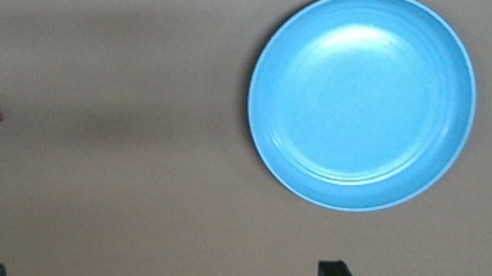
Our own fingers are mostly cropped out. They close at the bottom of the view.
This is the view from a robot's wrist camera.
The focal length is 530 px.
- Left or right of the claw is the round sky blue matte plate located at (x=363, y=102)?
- Right
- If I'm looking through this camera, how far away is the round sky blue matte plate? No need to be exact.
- 48 cm
